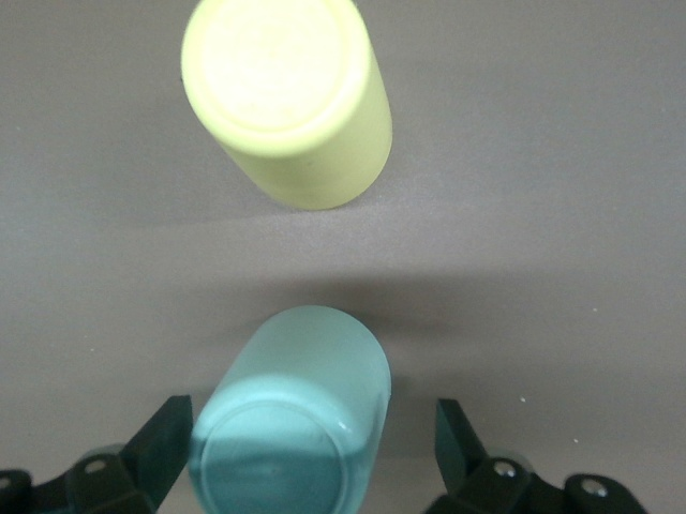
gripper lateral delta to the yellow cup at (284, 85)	7 mm left.
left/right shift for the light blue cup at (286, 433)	6 mm left.
